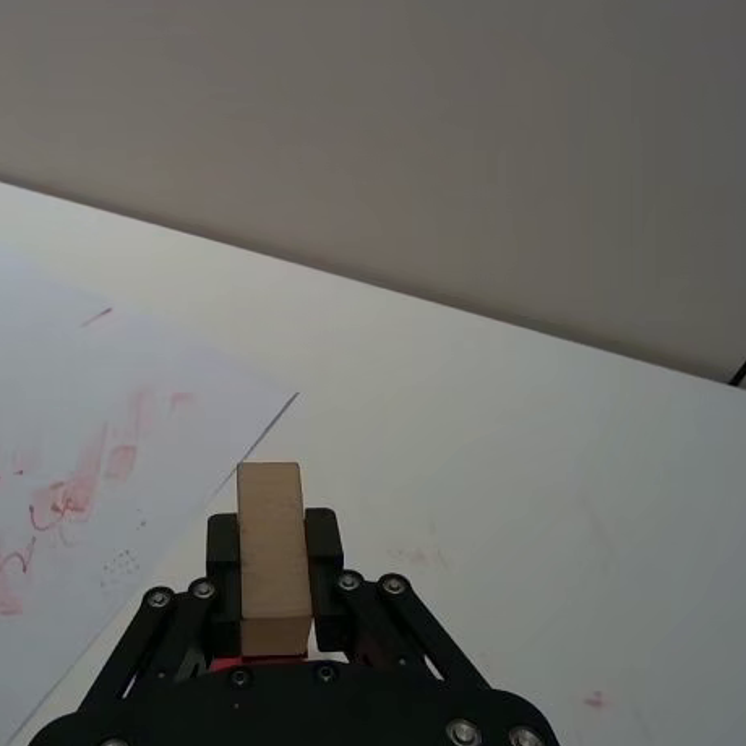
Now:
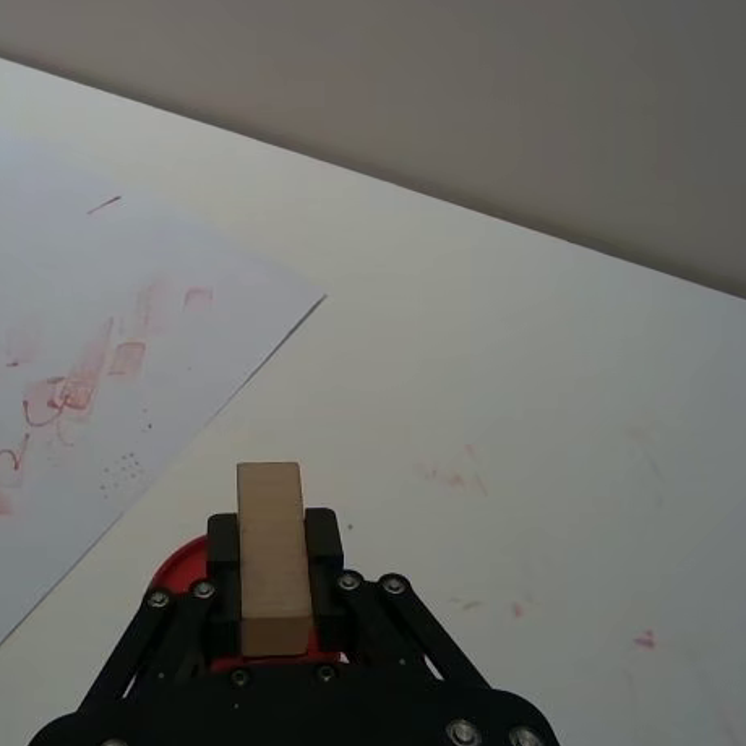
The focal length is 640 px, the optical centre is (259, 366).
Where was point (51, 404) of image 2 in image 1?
[54, 508]
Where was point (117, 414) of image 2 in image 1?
[113, 514]
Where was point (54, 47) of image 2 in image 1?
[47, 171]
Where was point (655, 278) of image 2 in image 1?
[594, 357]
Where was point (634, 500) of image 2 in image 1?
[581, 568]
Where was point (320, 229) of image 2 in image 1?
[290, 330]
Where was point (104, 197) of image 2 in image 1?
[96, 310]
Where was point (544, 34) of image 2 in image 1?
[472, 156]
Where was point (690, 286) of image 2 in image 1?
[625, 363]
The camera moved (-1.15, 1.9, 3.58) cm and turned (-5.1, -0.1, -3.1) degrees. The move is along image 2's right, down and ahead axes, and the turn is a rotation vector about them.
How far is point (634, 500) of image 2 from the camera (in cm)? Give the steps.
In image 1: (581, 568)
Lens distortion: small
With the camera's turn undone = (581, 568) rotated by (5.1, 0.1, 3.1) degrees = (565, 524)
Parallax in x = 565 − 634 = -69 px
Pixels from centre = 565 − 259 = 306 px
Depth = (focal length × move right − pixels from centre × move ahead) ÷ parallax = (640 × (-1.15) − 306 × 3.58) ÷ (-69) = (-736 − 1095.48) ÷ (-69) = -1831.48 ÷ (-69) = 26.5 cm
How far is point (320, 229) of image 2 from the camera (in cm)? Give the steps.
In image 1: (290, 330)
Lens distortion: small
With the camera's turn undone = (290, 330) rotated by (5.1, 0.1, 3.1) degrees = (295, 274)
Parallax in y = 274 − 229 = 45 px
Pixels from centre = 274 − 366 = -92 px
Depth = (focal length × move down − pixels from centre × move ahead) ÷ parallax = (640 × 1.9 − (-92) × 3.58) ÷ 45 = (1216 − (-329.36)) ÷ 45 = 1545.36 ÷ 45 = 34.3 cm
